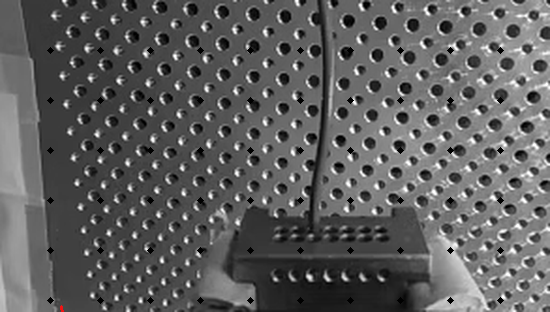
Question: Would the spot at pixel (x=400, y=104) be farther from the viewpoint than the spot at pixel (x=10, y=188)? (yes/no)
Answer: no

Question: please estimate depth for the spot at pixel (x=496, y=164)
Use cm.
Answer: 36.9

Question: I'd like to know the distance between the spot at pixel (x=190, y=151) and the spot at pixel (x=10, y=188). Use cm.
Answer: 14.7

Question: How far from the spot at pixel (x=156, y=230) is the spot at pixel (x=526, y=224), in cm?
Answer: 27.1

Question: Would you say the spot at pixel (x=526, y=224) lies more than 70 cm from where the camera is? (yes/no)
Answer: no

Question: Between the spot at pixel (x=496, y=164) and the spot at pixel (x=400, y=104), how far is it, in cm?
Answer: 7.7

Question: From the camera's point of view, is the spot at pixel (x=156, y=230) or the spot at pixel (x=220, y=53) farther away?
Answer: spot at pixel (x=156, y=230)

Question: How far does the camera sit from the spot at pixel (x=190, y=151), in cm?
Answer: 40.6

